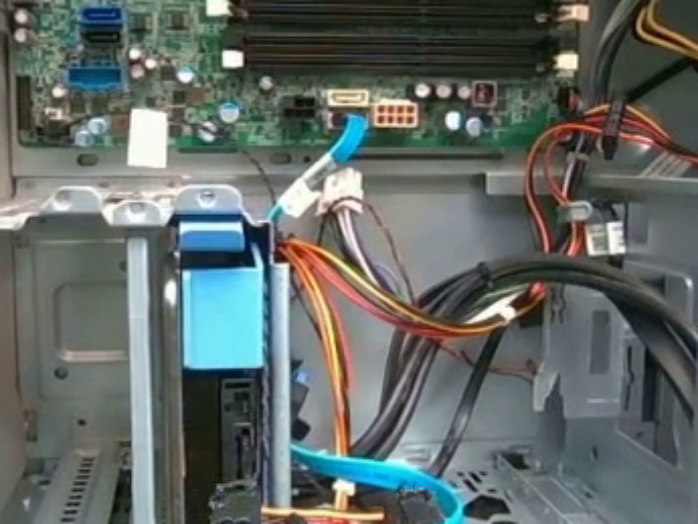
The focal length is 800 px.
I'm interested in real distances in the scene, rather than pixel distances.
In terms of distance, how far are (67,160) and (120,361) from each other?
0.305ft

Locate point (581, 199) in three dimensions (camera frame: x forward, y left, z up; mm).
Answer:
(353, -98, 27)

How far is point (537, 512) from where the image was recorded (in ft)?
1.12

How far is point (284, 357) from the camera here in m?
0.22

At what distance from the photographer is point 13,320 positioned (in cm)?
33.9

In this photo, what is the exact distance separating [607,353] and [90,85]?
238mm

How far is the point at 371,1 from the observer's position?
338 mm

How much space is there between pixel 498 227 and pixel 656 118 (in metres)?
0.09

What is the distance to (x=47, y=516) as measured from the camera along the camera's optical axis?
279mm

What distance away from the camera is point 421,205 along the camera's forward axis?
37.2cm

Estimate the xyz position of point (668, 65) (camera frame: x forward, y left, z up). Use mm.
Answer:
(384, -147, 91)

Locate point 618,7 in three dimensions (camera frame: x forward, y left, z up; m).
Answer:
(0.364, -0.118, 0.113)

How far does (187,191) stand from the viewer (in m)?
0.20

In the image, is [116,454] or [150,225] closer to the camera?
[150,225]

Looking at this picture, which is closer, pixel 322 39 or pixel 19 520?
pixel 19 520

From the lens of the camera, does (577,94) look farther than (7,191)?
Yes

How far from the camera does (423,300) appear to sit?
0.33 metres

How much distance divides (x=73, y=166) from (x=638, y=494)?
26.7 centimetres

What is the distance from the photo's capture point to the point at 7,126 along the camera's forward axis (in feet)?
1.05

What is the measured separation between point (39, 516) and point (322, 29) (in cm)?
22.1

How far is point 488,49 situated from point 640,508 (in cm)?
19.6

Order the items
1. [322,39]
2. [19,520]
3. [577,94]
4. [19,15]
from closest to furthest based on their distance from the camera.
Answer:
1. [19,520]
2. [19,15]
3. [322,39]
4. [577,94]

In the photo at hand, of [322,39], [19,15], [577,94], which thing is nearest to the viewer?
[19,15]
